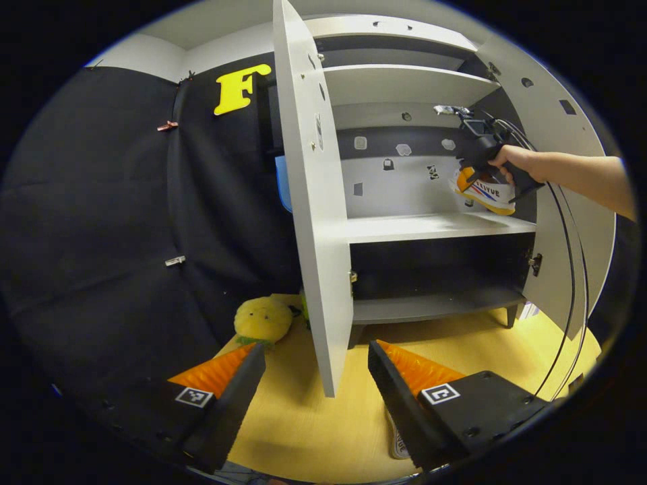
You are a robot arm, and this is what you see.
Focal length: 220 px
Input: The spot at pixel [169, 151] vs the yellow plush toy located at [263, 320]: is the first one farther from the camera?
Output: Yes.
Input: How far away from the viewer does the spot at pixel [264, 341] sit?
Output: 51.3 cm.
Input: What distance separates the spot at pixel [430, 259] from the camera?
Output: 63.9 cm.
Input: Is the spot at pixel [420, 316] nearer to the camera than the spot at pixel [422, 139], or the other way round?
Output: The spot at pixel [420, 316].
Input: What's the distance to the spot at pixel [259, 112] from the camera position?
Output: 68.9 cm.
